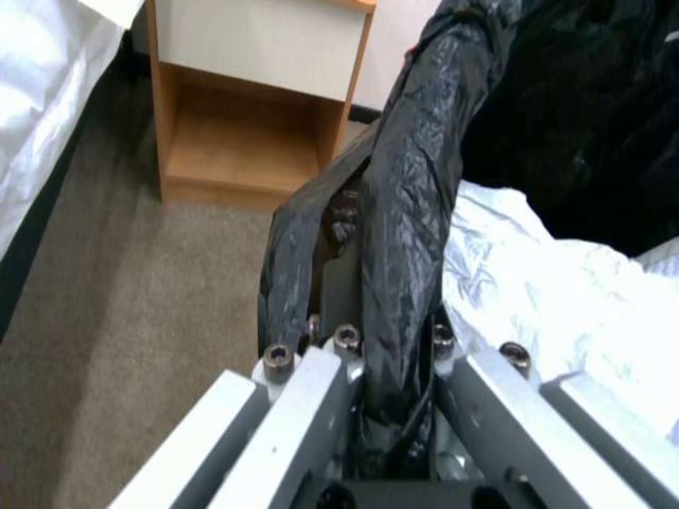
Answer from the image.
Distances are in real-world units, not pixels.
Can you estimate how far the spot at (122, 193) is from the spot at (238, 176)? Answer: 25.9 centimeters
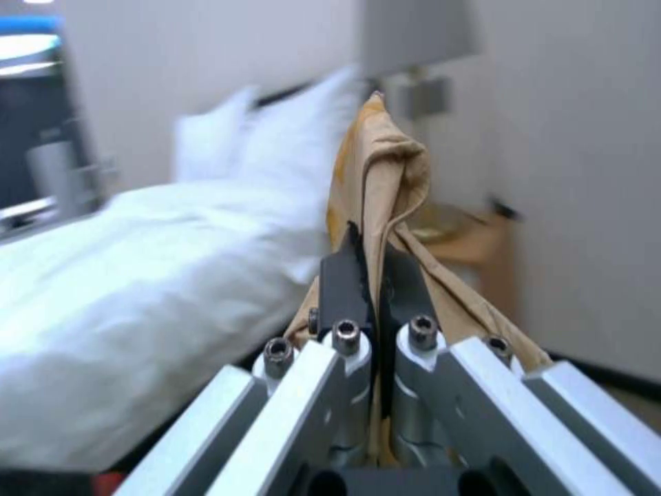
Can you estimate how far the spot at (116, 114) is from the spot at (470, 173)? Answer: 308.3 centimeters
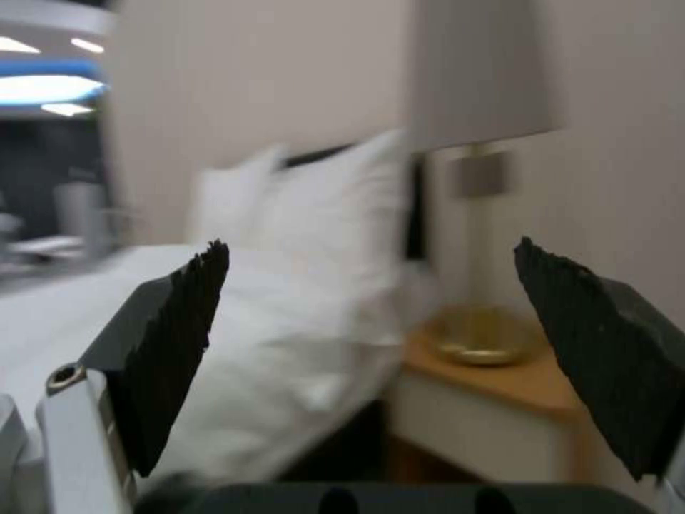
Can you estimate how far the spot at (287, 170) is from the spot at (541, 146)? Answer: 99.8 centimeters
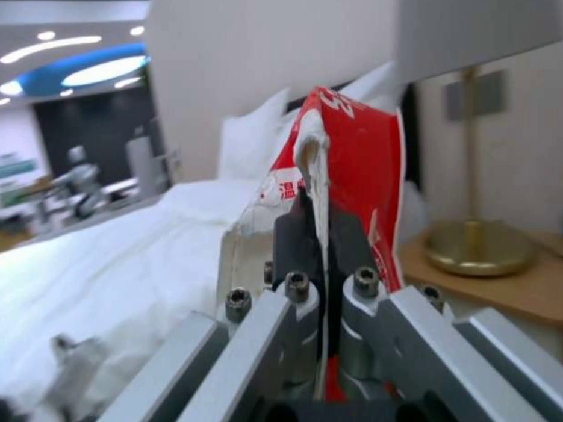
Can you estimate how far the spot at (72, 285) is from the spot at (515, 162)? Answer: 126.8 centimeters
